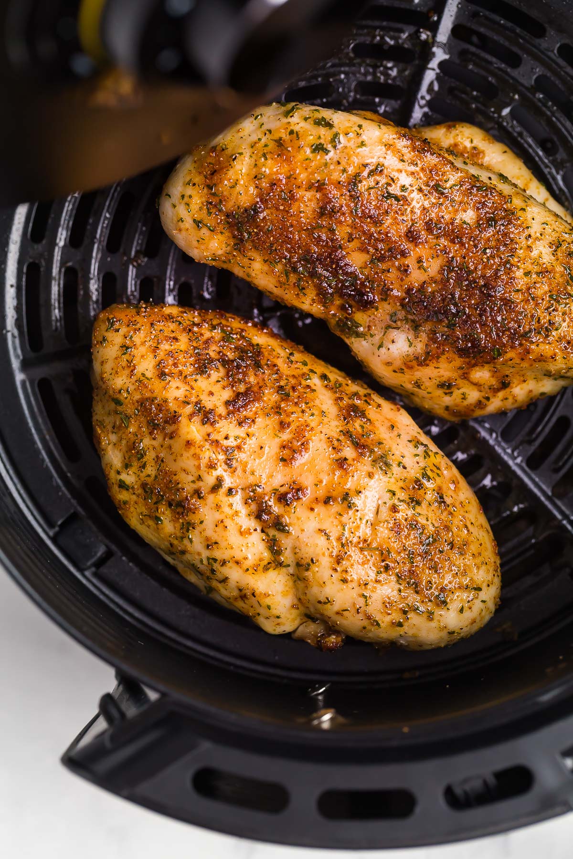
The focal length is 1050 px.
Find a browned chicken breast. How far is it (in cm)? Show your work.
Pixel: (285, 484)
Opposite edges: (93, 350), (484, 621)
Size in pixels = sqrt((484 - 93)^2 + (621 - 350)^2) = 476 px
True size ≈ 16.0 cm
Depth = focal length * true size / size in pixels = 1050 * 16.0 / 476 = 35.3 cm
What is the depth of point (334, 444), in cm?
35.3
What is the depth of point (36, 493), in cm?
38.1
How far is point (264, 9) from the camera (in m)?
0.253
